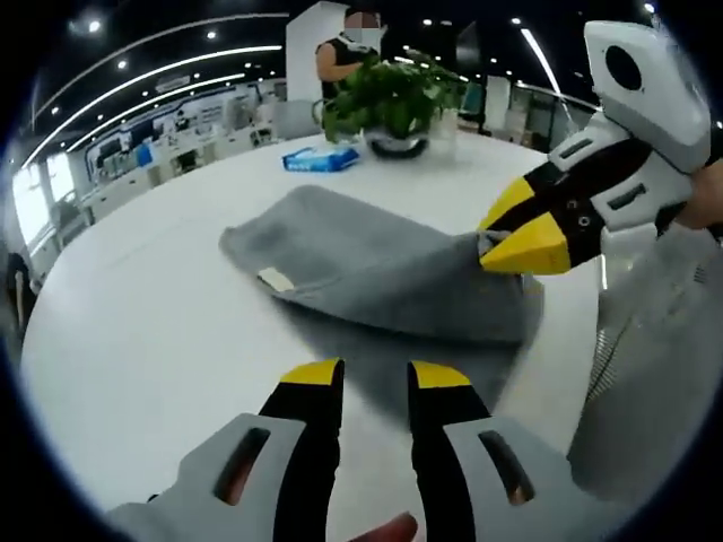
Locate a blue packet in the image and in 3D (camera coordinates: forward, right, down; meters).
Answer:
[320,158], at (0.505, -0.116, -0.241)

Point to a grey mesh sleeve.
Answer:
[384,280]

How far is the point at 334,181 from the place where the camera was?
0.47m

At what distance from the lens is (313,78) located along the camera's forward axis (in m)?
2.38

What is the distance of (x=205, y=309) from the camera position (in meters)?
0.19

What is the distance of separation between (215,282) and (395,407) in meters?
0.22

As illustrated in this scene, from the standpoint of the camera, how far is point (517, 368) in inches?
5.66

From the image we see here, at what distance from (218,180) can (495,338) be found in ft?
2.44

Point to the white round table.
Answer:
[136, 304]

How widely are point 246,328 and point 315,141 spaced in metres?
0.96

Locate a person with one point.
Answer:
(350, 50)

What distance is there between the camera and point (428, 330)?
0.16 metres

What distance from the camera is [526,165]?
730 mm

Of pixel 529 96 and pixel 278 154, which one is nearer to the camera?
pixel 278 154

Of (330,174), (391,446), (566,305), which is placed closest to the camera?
(391,446)

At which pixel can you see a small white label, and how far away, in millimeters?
[273,279], 218 millimeters

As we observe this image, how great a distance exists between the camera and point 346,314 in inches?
6.56

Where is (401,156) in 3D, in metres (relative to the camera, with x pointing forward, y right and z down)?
(0.592, 0.081, -0.286)

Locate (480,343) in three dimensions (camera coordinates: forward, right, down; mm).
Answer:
(162, 83, 61)

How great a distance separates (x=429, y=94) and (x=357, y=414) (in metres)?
0.60

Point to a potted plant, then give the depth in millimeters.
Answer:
(394, 102), 462 millimeters

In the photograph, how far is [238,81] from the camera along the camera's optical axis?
11.238 feet

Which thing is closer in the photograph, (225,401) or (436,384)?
(436,384)
